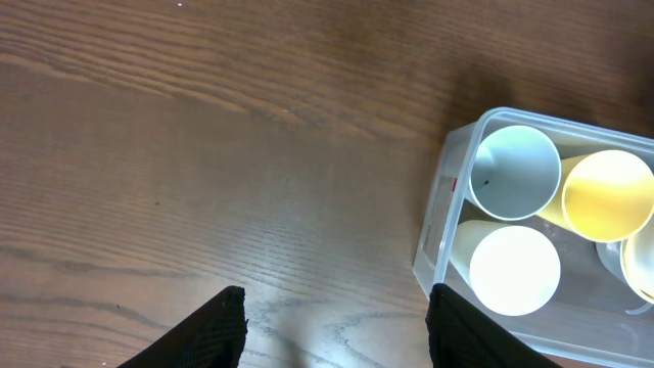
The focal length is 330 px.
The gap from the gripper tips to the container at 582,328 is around 42.7 cm.
